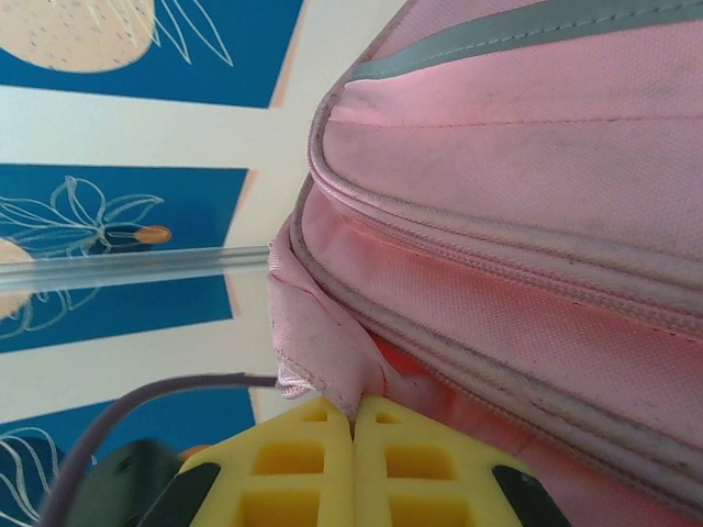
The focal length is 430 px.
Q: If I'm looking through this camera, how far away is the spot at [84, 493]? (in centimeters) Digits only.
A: 14
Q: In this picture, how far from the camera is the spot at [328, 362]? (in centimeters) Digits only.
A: 9
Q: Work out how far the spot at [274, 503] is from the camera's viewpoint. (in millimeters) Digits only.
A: 59
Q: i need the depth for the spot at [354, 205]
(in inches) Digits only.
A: 5
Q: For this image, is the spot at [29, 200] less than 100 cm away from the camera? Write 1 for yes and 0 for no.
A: 1
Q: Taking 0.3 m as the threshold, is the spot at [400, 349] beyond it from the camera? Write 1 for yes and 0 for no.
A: 0
